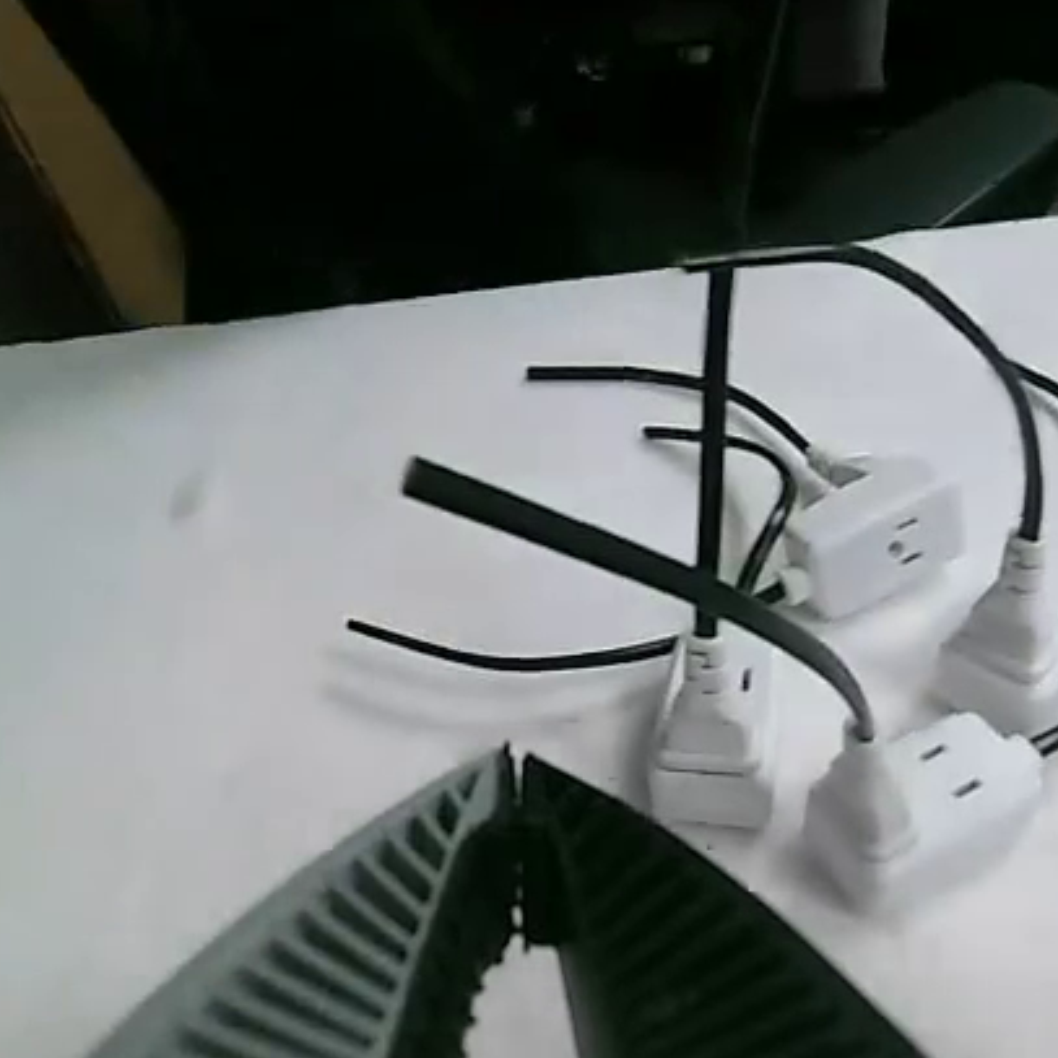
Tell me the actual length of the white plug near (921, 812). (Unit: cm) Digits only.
5.8

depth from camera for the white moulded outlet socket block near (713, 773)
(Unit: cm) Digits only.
27.3

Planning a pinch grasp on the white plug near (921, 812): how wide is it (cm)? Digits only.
3.5

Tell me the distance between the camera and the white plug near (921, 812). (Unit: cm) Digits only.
26.2

